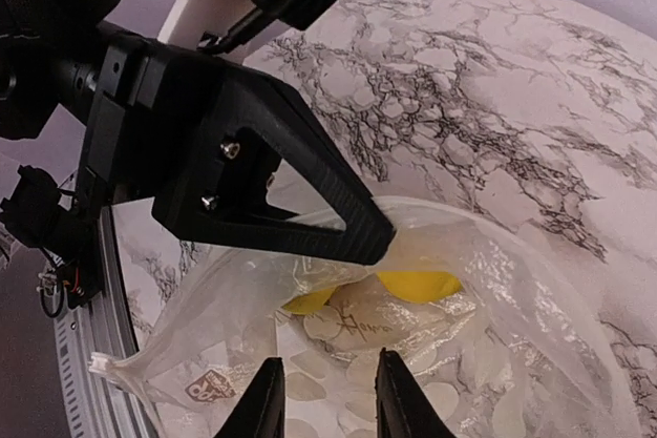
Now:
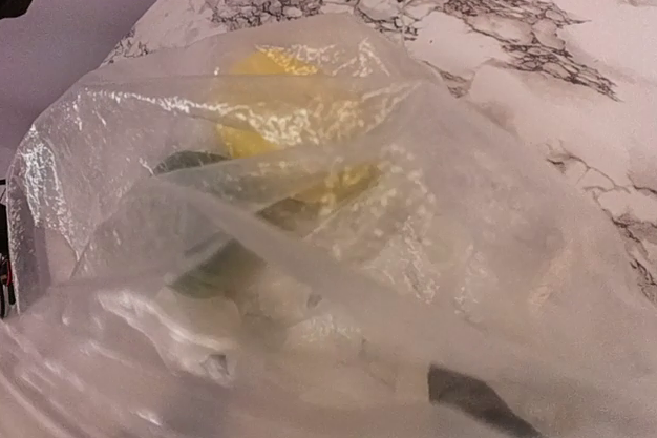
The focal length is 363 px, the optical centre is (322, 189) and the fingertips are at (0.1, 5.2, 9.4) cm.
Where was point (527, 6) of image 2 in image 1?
[563, 179]
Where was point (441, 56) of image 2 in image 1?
[498, 208]
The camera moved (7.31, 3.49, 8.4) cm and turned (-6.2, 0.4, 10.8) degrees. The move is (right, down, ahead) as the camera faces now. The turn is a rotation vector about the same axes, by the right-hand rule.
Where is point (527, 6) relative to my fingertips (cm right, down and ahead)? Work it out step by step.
In image 1: (563, 179)
Lens distortion: too large to triangulate
Depth by eye ≈ 17.6 cm
Right of the camera ≈ 12.4 cm
Down from the camera ≈ -11.1 cm
From the fingertips = (right, down, depth) - fingertips = (12.4, -11.1, 17.6) - (0.1, 5.2, 9.4) = (12.3, -16.3, 8.2) cm
Between the fingers? no
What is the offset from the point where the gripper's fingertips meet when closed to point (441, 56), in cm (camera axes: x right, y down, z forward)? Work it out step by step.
In image 1: (498, 208)
Lens distortion: too large to triangulate
Depth by eye ≈ 18.8 cm
Right of the camera ≈ 6.7 cm
Down from the camera ≈ -7.5 cm
From the fingertips = (right, down, depth) - fingertips = (6.7, -7.5, 18.8) - (0.1, 5.2, 9.4) = (6.6, -12.7, 9.4) cm
Between the fingers? no
